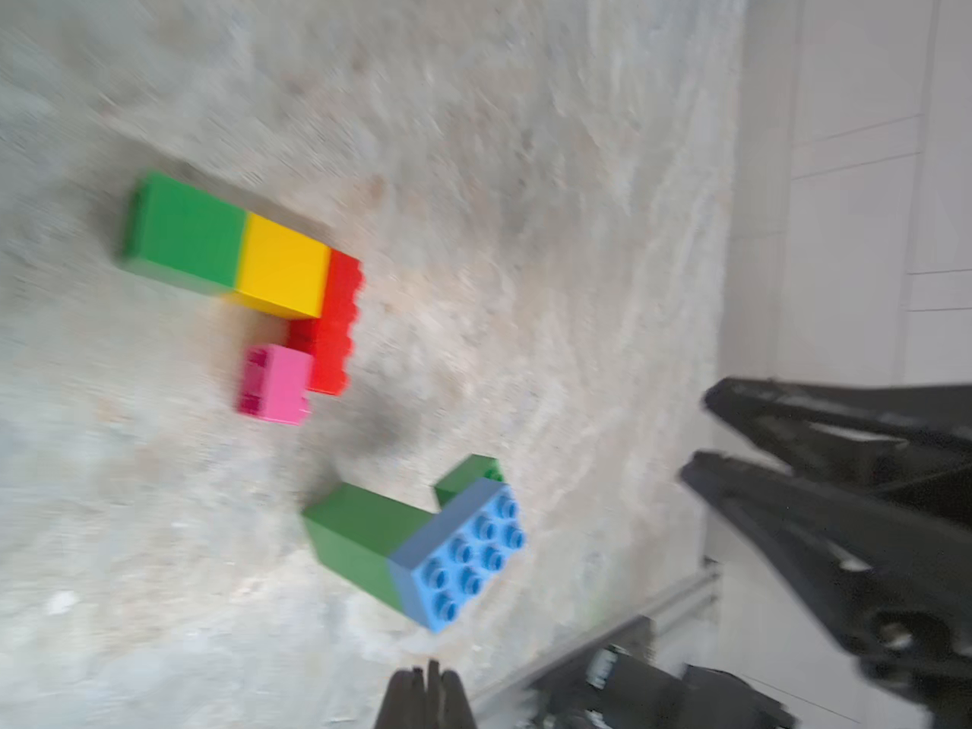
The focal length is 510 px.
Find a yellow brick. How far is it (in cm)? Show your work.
Pixel: (286, 259)
Endpoints: (239, 259), (326, 276)
Size in pixels = sqrt((326 - 239)^2 + (276 - 259)^2) = 89 px
Physical size: about 3.8 cm
Depth = focal length * physical size / size in pixels = 510 * 3.8 / 89 = 21.8 cm
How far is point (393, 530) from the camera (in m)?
0.228
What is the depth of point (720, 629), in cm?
68.3
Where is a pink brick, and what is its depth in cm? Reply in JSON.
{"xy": [276, 367], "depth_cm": 22.5}
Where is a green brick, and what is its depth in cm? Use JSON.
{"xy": [185, 243], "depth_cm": 19.6}
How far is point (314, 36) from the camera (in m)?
0.252
